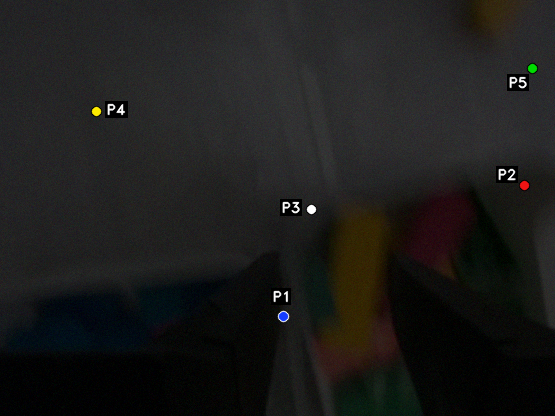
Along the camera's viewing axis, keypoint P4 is 8.7 inches out.
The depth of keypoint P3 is 9.3 inches.
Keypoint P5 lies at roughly 9.9 inches from the camera.
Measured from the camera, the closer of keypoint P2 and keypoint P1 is keypoint P1.
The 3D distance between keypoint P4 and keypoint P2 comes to 9.4 inches.
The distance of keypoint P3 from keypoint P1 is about 3.6 inches.
